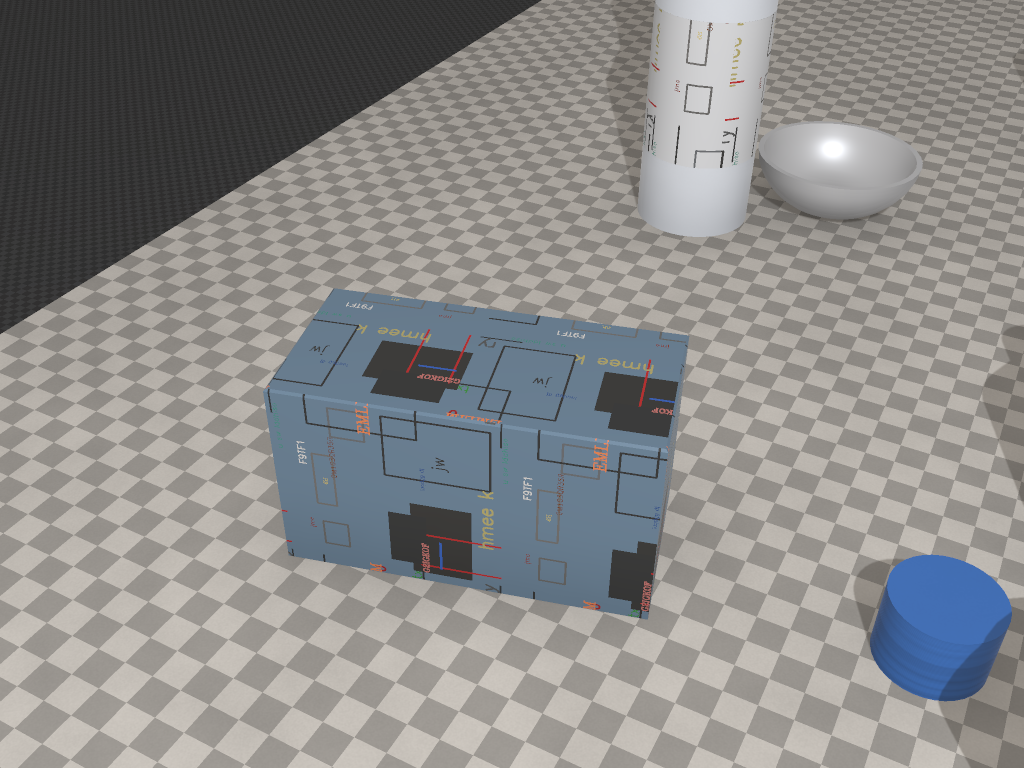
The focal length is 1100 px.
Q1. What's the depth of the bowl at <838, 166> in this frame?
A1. 25.3 inches

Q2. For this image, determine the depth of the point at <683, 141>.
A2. 22.2 inches

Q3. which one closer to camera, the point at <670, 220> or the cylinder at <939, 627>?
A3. The cylinder at <939, 627>

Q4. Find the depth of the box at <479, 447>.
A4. 13.7 inches

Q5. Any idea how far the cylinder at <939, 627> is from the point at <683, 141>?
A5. 11.9 inches

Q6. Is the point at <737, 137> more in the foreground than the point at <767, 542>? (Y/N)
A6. N

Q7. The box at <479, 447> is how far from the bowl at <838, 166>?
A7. 15.2 inches

